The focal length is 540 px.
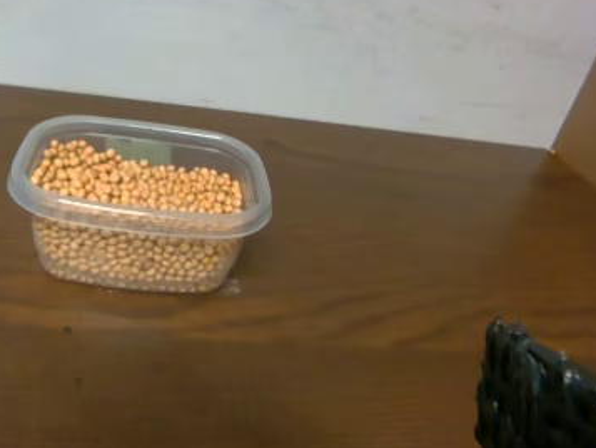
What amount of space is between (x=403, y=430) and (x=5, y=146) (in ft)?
1.25

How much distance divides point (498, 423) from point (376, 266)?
352 mm

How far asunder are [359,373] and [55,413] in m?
0.18

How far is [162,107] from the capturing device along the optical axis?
0.58 metres

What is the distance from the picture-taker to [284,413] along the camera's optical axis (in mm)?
303

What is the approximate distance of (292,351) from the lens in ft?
1.12

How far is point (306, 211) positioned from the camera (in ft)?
1.59

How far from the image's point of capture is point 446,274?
0.46 meters

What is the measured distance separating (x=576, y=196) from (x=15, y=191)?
59.7 cm

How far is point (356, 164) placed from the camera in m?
0.59

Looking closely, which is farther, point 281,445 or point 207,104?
point 207,104

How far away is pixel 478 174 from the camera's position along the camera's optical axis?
64.9 centimetres

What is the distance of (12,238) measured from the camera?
35.0 cm

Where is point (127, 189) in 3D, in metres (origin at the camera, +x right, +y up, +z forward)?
(-0.110, 0.022, 0.339)

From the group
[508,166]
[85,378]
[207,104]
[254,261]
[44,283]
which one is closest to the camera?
[85,378]

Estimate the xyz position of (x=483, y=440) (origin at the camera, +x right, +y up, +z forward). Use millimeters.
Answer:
(30, -36, 98)

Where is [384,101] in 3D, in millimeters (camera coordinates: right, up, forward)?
(100, 146, 663)

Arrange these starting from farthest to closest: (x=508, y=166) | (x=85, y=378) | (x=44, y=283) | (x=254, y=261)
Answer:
(x=508, y=166) > (x=254, y=261) > (x=44, y=283) > (x=85, y=378)

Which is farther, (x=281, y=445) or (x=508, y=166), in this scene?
(x=508, y=166)

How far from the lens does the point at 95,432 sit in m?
0.26

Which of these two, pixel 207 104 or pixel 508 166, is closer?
pixel 207 104

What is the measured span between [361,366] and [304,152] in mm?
285

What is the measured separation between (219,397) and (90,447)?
0.07 m
